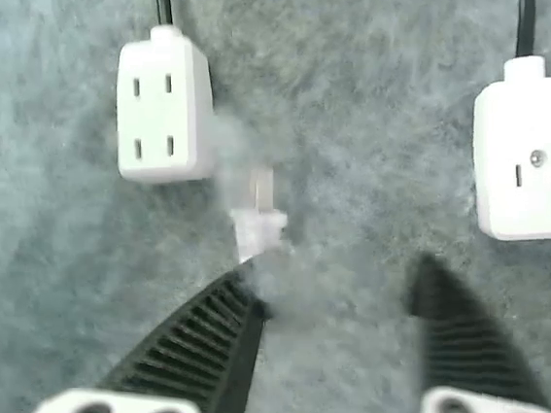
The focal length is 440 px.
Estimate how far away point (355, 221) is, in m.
0.159
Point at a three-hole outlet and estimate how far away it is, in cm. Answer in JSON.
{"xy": [533, 154], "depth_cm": 13.3}
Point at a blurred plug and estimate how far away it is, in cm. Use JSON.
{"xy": [258, 223], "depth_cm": 16.4}
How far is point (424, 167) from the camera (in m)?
0.157
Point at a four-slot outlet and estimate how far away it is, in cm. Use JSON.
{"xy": [162, 120], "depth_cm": 15.3}
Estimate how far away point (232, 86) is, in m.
0.171
